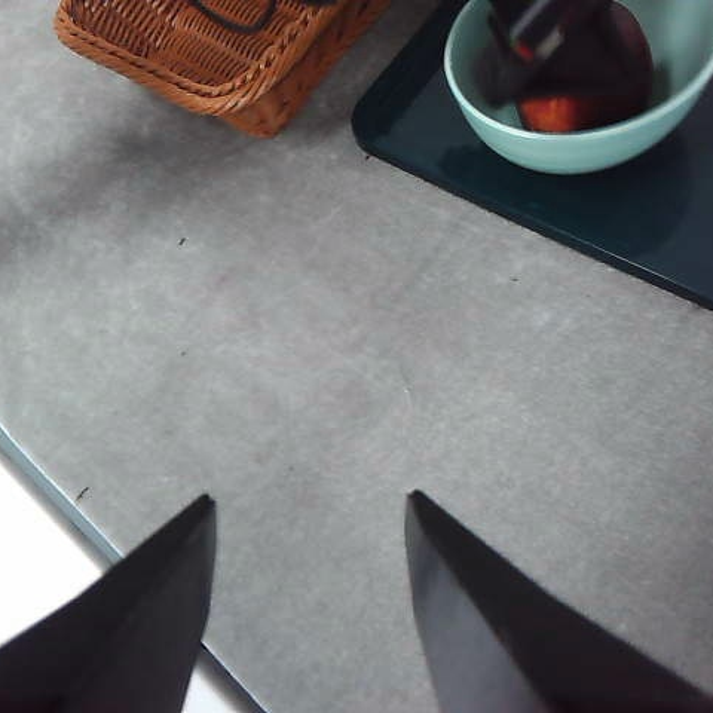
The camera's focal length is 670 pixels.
To center the teal ceramic bowl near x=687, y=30 on the gripper's axis, what sideways and vertical motion is required? Use m. Reply in plain English.
Approximately 0.174 m right and 0.100 m up.
Along the gripper's pointing direction, would the teal ceramic bowl lie beyond a 0.5 m advance?
No
What distance lies between the wicker basket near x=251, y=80 and the tips of the gripper? Use m. Reply in plain English.
That's about 0.295 m.
